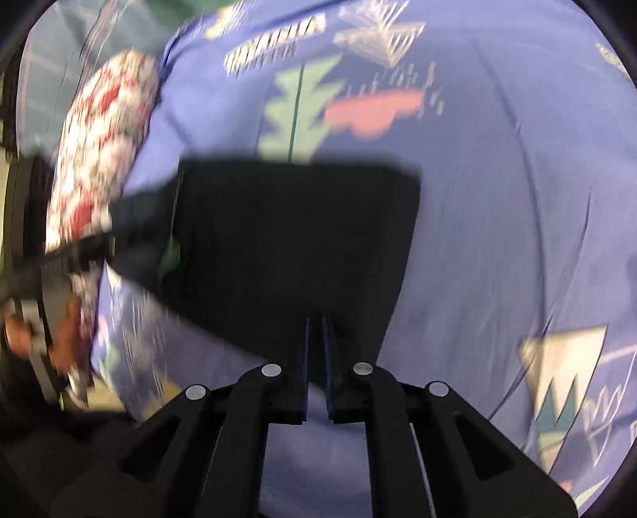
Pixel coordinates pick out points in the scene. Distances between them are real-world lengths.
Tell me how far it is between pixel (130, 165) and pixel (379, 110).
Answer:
roughly 51.3 centimetres
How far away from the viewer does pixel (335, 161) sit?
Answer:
roughly 14.7 centimetres
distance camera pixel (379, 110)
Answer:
roughly 17.0 centimetres
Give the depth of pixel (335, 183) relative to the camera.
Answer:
roughly 14.4 centimetres
